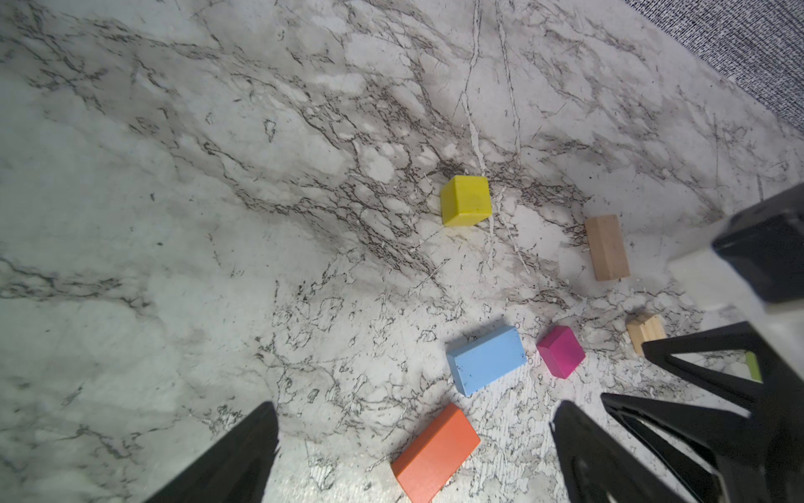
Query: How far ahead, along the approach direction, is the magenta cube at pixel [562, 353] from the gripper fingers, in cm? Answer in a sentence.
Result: The fingertips would come level with the magenta cube at pixel [562, 353] after a forward move of 11.7 centimeters.
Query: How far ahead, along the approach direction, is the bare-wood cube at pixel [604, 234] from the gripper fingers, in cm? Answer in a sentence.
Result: The fingertips would come level with the bare-wood cube at pixel [604, 234] after a forward move of 19.2 centimeters.
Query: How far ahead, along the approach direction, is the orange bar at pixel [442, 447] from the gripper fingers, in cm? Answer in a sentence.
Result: The fingertips would come level with the orange bar at pixel [442, 447] after a forward move of 5.9 centimeters.
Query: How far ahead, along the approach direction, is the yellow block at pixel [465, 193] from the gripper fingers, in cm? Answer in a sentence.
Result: The fingertips would come level with the yellow block at pixel [465, 193] after a forward move of 15.1 centimeters.
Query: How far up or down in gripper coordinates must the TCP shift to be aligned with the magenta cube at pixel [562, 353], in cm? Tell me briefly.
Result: The gripper should go 8.7 centimeters down.
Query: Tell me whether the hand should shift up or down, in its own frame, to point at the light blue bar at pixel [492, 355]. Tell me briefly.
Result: The gripper should go down.
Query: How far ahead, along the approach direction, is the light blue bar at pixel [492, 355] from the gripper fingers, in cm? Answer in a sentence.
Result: The fingertips would come level with the light blue bar at pixel [492, 355] after a forward move of 10.2 centimeters.
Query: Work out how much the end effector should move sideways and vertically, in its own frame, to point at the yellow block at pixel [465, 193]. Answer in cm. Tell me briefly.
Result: You'd move 4.2 centimeters right and 3.3 centimeters up.
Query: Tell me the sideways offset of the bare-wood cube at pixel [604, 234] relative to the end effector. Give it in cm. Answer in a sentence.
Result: Taken left-right from the claw, the bare-wood cube at pixel [604, 234] is located 18.9 centimeters right.
